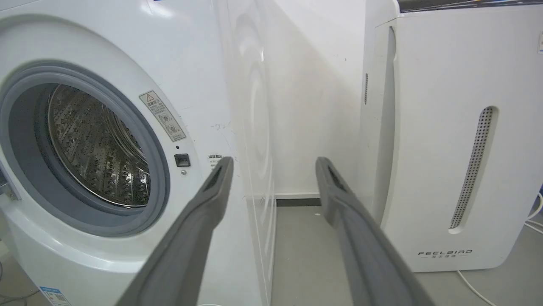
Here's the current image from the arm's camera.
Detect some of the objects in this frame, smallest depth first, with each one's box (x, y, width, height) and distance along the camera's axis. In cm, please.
white washing machine: [0, 0, 276, 306], 24.9 cm
white air purifier: [355, 0, 188, 272], 44.2 cm

